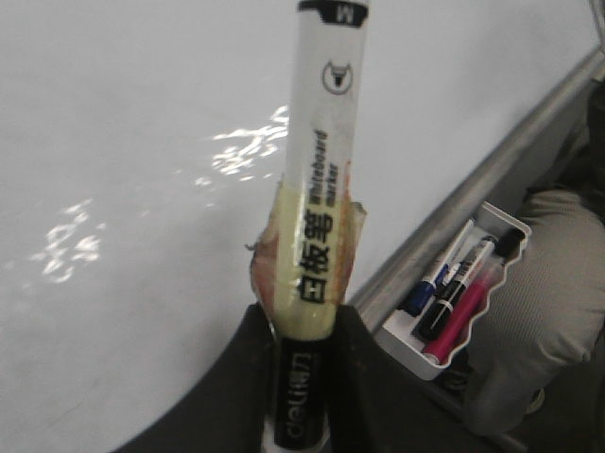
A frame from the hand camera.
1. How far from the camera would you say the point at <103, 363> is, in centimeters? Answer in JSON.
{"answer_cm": 13.7}
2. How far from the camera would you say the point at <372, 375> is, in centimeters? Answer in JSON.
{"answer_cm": 8.2}
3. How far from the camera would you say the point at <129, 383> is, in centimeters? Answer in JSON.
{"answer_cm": 14.1}
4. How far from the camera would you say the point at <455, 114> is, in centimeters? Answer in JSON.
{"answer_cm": 28.1}
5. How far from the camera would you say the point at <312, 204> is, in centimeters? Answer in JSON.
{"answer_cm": 9.1}
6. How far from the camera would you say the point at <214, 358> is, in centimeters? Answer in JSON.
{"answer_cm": 16.0}
